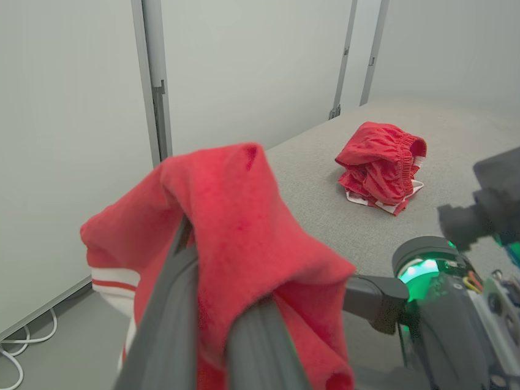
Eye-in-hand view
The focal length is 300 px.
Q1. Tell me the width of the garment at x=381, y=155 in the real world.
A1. Approx. 4.6 inches.

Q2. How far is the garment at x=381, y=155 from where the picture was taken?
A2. Approx. 17.0 inches.

